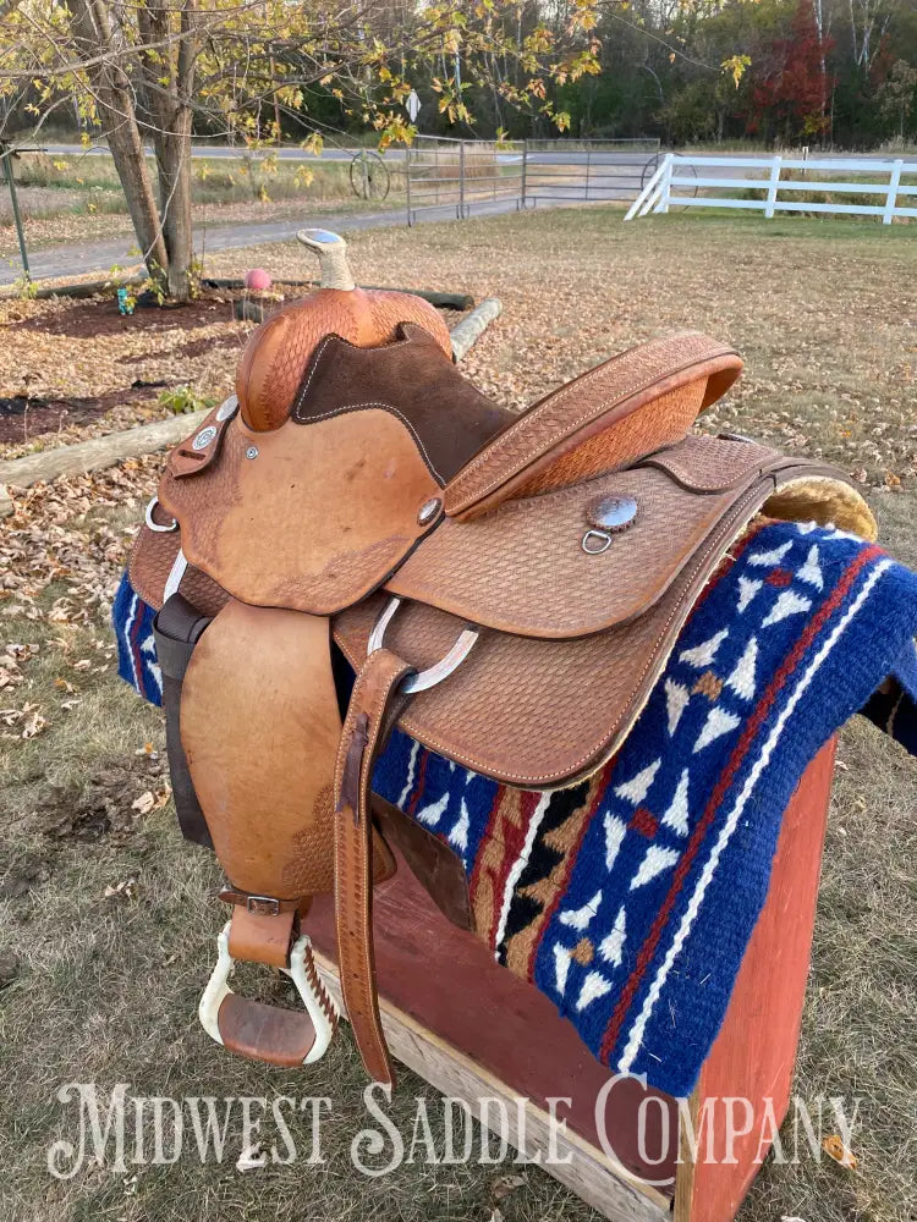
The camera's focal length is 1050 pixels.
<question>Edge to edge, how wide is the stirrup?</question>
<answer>14.6 centimeters</answer>
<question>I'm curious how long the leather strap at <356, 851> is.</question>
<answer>38.7 centimeters</answer>
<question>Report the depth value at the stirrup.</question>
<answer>113.2 centimeters</answer>
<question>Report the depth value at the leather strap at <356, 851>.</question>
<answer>95.9 centimeters</answer>
